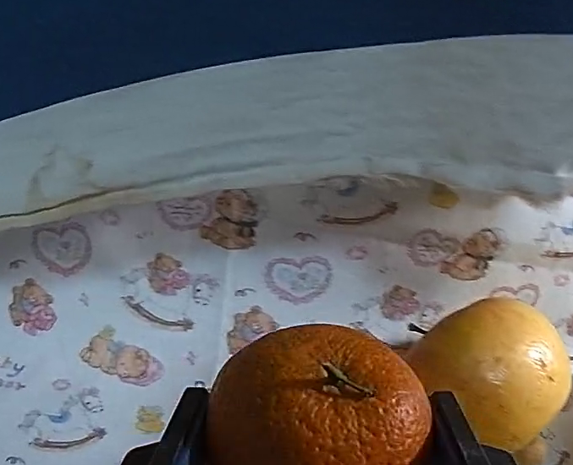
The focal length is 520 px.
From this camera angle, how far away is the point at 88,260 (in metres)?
0.271

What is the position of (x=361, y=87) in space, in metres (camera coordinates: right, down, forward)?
(0.025, -0.049, 0.168)

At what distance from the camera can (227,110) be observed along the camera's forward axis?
0.176 meters

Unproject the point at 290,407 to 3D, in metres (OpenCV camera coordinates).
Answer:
(0.001, 0.033, 0.094)

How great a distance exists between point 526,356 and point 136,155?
0.186 metres

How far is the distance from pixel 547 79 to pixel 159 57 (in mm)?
125

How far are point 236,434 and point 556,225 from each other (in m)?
0.236

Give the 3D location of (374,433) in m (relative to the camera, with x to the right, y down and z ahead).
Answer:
(0.016, 0.038, 0.092)

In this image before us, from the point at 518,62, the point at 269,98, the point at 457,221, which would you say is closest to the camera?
the point at 518,62

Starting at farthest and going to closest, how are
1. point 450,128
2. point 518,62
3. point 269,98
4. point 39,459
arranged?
point 39,459 → point 269,98 → point 450,128 → point 518,62

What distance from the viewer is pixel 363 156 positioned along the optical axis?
0.175 metres

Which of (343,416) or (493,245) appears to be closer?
(343,416)

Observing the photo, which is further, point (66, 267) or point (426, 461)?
point (66, 267)

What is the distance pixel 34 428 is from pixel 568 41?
28.4 cm

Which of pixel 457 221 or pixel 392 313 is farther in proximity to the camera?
pixel 392 313

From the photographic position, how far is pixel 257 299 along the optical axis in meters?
0.287

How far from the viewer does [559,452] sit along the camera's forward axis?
25.8 centimetres

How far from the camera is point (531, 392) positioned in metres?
0.208

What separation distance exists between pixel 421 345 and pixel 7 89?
21.1 cm

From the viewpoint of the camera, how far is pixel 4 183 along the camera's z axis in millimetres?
180

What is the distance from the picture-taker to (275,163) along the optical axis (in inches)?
7.22

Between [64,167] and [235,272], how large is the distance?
0.122 m

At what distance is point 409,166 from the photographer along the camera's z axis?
16.6cm
